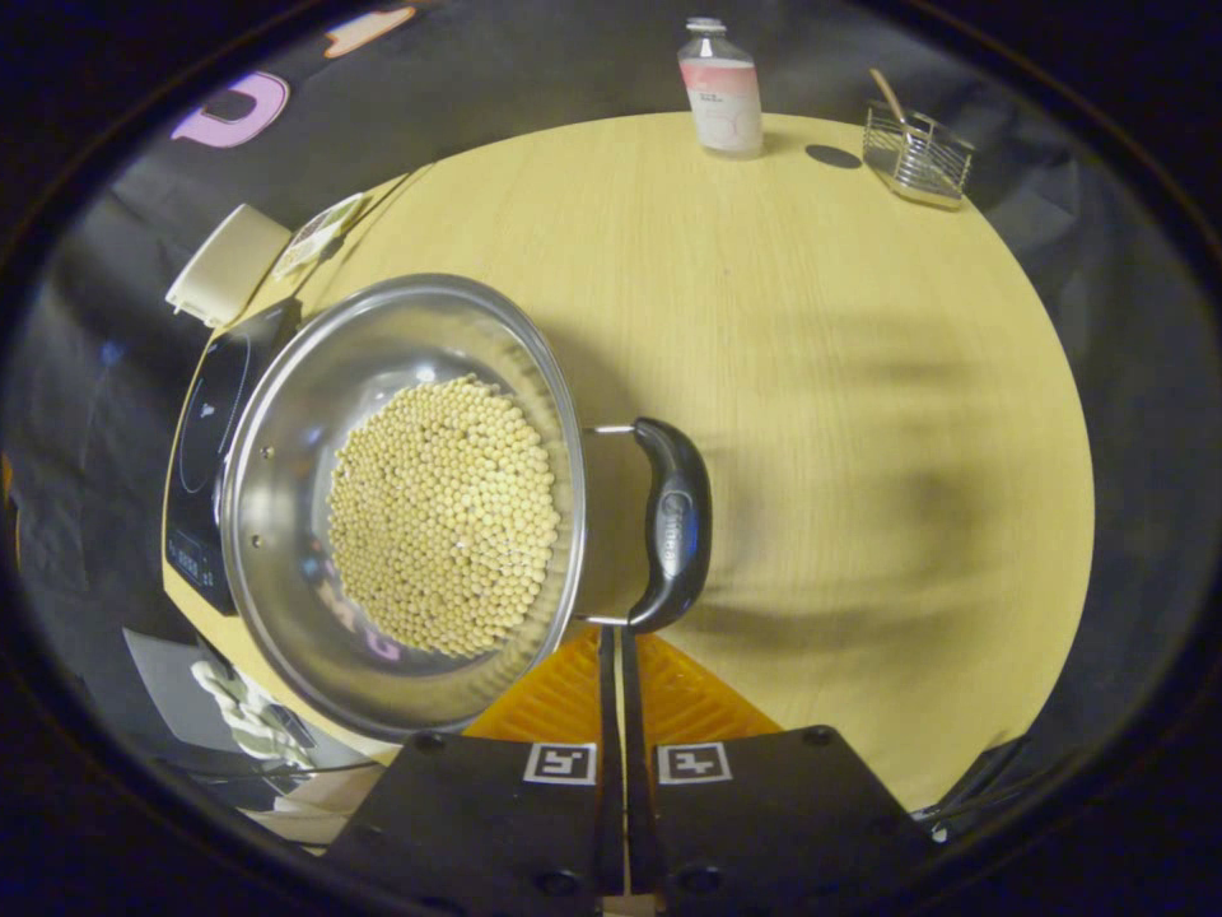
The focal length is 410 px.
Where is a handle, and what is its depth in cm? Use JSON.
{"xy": [680, 492], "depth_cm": 12.9}
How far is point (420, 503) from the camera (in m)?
0.222
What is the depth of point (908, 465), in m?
0.174
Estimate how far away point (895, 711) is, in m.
0.142
